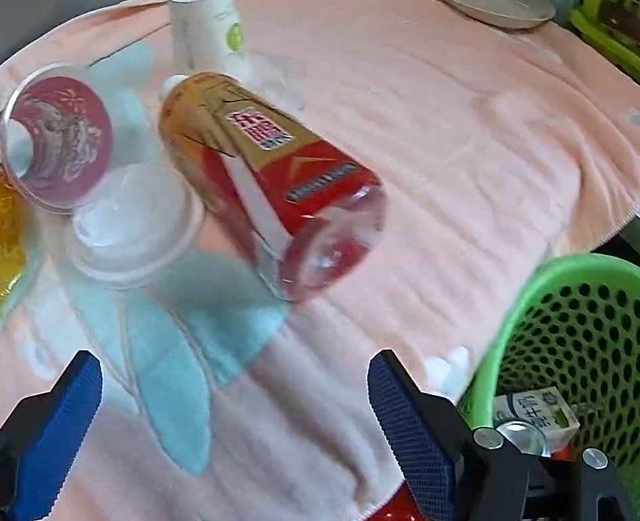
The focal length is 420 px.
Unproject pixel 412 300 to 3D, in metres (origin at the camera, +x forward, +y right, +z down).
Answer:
(0.221, 0.050, 0.021)

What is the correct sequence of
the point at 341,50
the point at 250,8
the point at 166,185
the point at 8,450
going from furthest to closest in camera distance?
the point at 250,8, the point at 341,50, the point at 166,185, the point at 8,450

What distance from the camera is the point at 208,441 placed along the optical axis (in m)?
0.174

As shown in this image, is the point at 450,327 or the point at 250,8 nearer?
the point at 450,327

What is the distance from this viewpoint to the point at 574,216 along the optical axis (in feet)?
0.959

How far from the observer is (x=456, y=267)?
0.768 ft

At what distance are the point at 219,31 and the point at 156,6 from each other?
0.194 meters

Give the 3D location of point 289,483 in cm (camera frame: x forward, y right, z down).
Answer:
(16.7, -0.9, 9.9)

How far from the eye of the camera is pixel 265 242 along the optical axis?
177 millimetres

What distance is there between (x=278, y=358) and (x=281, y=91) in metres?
0.227

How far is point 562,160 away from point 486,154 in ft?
0.247

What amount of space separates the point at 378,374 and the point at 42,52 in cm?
46.4

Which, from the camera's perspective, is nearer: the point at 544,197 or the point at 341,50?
the point at 544,197

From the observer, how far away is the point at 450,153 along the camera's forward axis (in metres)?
0.287

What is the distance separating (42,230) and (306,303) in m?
0.184

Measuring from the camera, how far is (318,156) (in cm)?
18.7

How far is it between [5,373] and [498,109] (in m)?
0.407

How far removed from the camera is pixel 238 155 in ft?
0.617

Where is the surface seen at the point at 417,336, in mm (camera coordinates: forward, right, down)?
(209, 51, 39)

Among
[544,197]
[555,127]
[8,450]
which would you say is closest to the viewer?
[8,450]

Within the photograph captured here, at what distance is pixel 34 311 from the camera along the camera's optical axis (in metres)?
0.203

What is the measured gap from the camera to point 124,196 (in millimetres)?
232

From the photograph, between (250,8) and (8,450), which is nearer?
(8,450)
